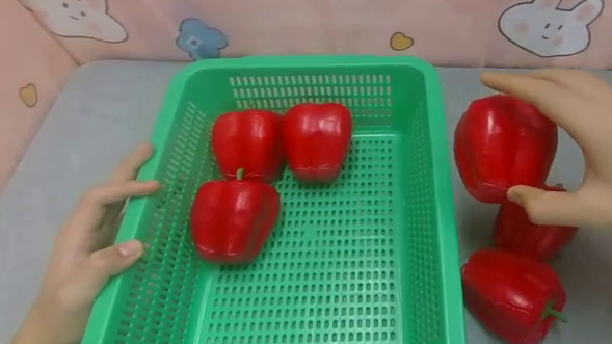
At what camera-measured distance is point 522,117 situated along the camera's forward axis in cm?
33.6

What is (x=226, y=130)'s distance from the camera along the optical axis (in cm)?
52.3

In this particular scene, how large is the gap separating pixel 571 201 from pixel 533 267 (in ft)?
0.497

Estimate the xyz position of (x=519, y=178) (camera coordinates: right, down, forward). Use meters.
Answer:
(0.150, 0.006, 0.337)

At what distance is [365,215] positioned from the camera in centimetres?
52.6

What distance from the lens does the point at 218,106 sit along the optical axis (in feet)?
1.828

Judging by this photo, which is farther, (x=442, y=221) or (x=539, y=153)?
(x=442, y=221)

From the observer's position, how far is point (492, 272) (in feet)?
1.392

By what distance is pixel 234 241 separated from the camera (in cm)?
47.5

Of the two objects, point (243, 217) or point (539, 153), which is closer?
point (539, 153)

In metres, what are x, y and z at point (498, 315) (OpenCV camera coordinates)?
(0.157, 0.132, 0.404)

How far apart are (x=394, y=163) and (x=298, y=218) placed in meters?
0.122

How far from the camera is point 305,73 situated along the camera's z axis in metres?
0.548

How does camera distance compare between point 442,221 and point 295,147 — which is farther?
point 295,147

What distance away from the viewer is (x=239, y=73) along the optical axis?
0.547 metres

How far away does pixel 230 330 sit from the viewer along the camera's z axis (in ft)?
1.612

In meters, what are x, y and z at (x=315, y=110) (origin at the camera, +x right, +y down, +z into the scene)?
(0.009, -0.070, 0.514)

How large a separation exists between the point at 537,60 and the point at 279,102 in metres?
0.338

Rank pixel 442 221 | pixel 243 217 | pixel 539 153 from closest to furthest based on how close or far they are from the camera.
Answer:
pixel 539 153, pixel 442 221, pixel 243 217

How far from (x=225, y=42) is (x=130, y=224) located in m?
0.314

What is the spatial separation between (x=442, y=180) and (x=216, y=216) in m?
0.205

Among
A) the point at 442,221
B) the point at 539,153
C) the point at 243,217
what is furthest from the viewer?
the point at 243,217

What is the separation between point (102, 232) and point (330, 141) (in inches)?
8.40
